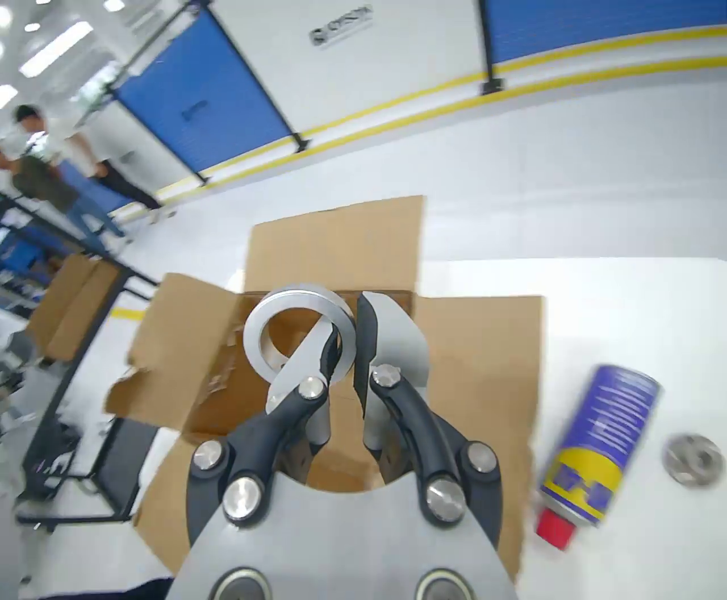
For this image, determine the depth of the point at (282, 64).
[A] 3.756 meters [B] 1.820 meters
B
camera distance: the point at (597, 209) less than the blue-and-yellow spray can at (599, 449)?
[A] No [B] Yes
A
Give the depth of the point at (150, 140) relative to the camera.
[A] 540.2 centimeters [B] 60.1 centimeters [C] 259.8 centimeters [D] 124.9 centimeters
C
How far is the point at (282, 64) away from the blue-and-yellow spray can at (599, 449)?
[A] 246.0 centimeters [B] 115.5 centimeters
A
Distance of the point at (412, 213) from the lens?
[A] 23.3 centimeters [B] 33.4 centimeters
B
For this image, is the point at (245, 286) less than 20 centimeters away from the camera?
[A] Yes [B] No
B
